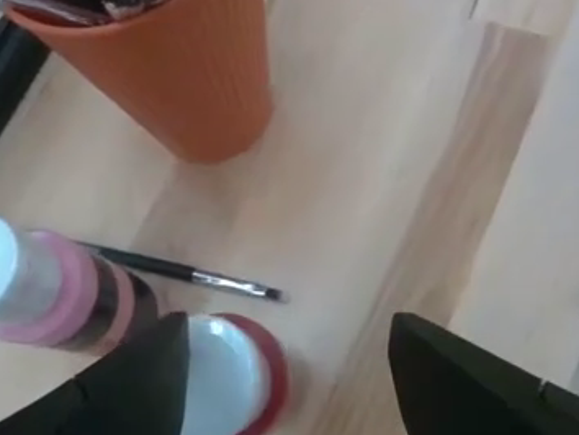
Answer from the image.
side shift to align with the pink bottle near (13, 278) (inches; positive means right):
-2.6
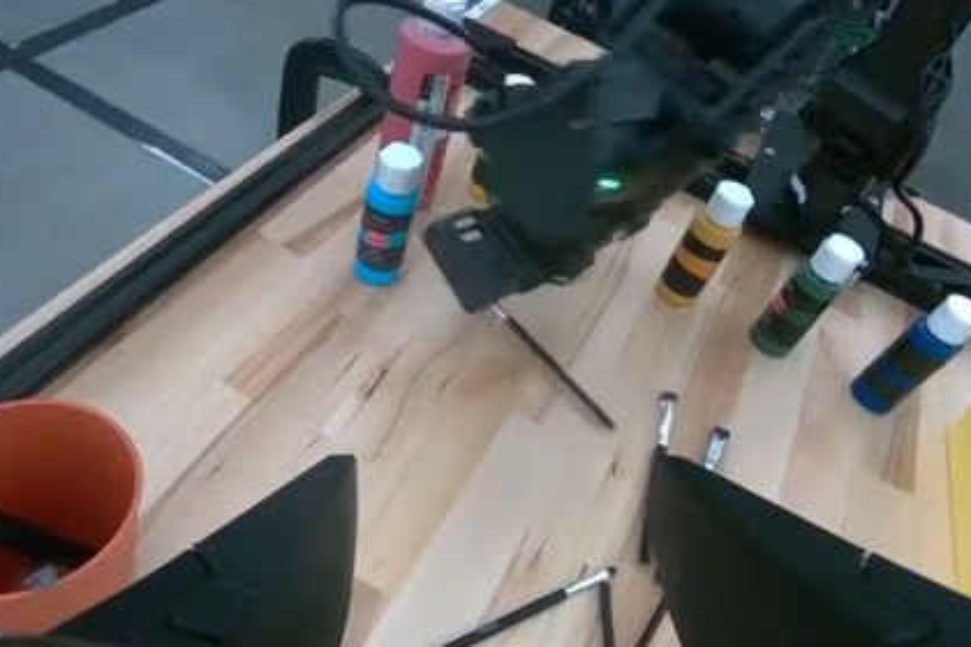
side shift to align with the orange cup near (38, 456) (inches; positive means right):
-7.0
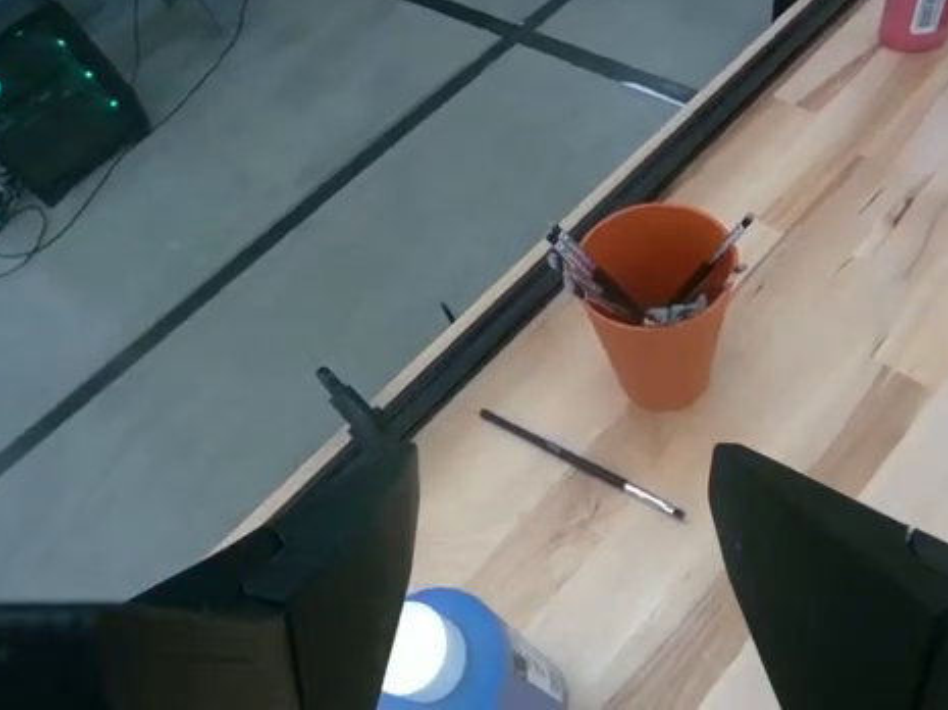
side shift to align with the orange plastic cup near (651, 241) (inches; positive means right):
2.4
